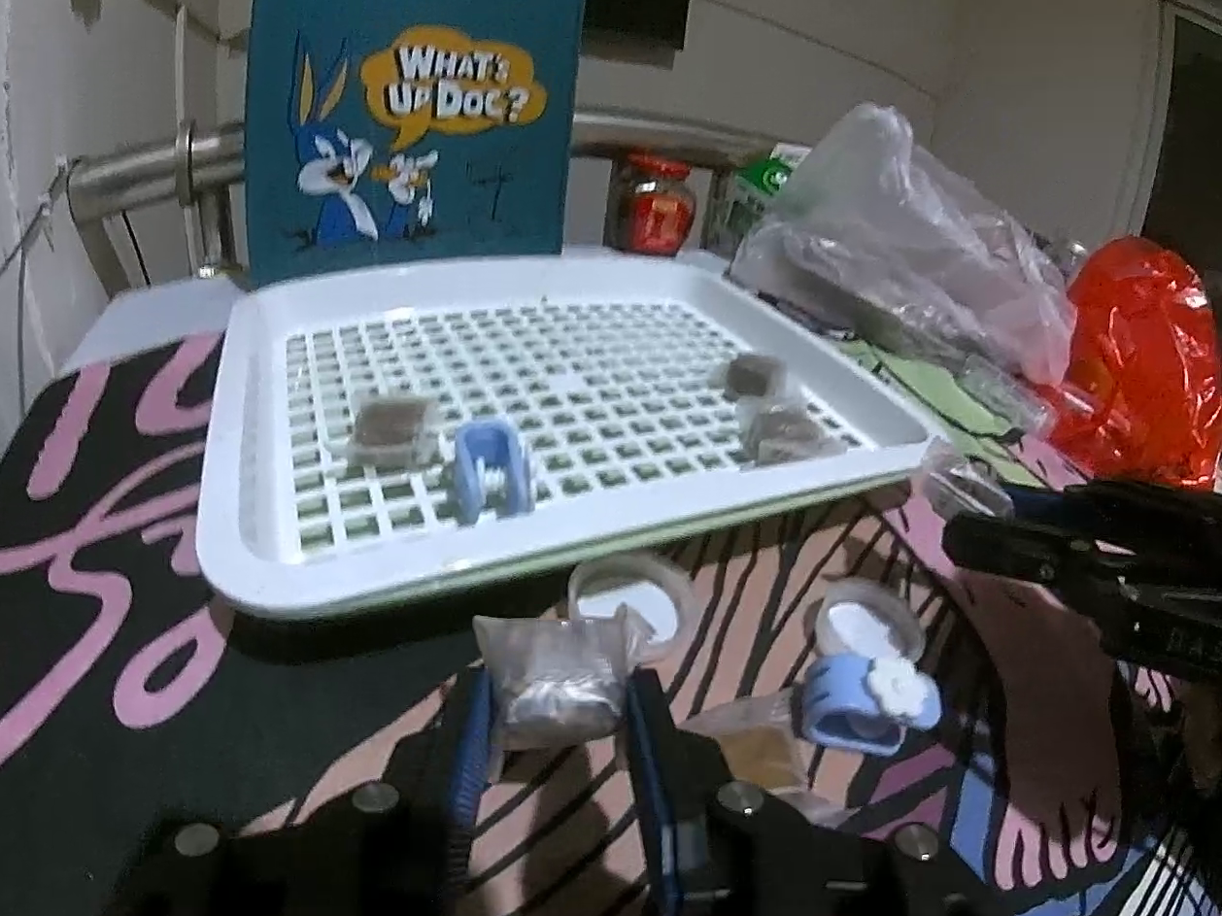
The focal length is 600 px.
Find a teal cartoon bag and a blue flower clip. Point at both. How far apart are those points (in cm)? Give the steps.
Teal cartoon bag: pixel (416, 98), depth: about 35.9 cm
Blue flower clip: pixel (493, 479), depth: about 19.8 cm
Difference across the image: about 32.4 cm
Depth difference = 35.9 - 19.8 = 16.1 cm
Straight-line distance = sqrt(difference across the image^2 + depth difference^2) = sqrt(32.4^2 + 16.1^2) = 36.2 cm
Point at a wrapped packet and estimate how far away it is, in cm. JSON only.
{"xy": [557, 681], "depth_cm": 11.6}
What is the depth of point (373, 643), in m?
0.175
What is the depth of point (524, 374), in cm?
29.1
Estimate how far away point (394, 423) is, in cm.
21.7
